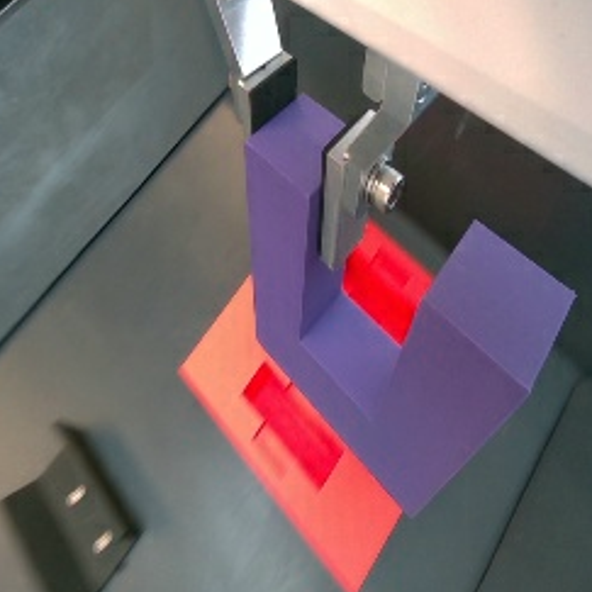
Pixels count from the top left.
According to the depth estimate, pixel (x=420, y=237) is 48.1 centimeters from the camera.
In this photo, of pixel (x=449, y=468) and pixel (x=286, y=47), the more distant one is pixel (x=286, y=47).
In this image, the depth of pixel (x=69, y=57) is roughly 46.9 centimeters.
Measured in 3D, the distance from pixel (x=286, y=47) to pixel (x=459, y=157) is 24.7 centimeters.
